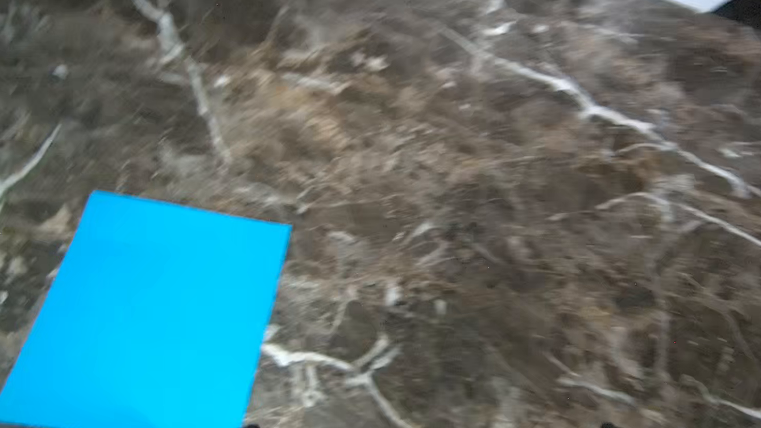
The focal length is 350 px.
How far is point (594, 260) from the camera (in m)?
0.245
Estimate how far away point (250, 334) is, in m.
0.201
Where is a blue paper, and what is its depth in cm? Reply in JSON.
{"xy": [140, 355], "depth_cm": 19.1}
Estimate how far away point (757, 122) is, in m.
0.307
